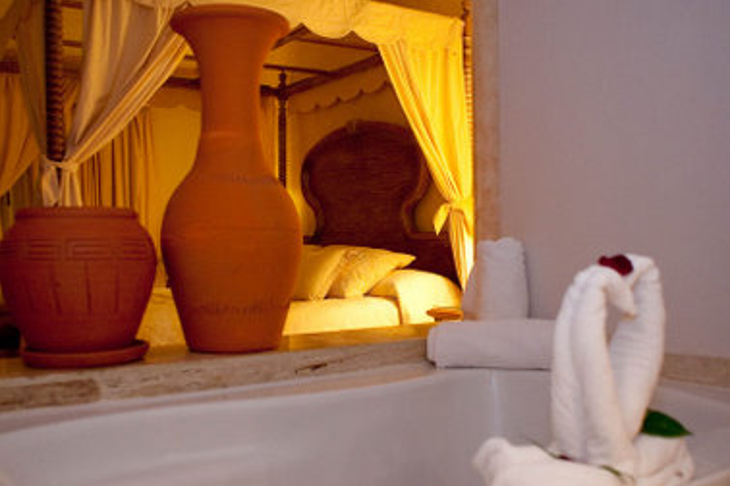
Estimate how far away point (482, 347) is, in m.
1.788
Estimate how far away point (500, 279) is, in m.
2.090
